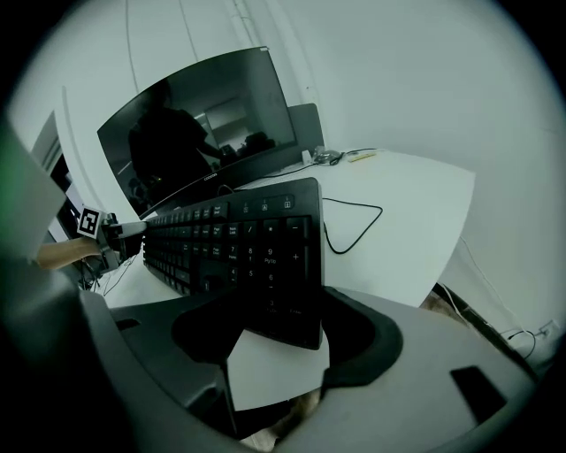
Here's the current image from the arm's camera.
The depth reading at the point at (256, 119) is 13.9 inches.
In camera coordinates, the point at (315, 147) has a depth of 22.3 inches.
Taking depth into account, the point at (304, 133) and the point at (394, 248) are 22.2 inches apart.
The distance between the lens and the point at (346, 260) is 6.1 inches.
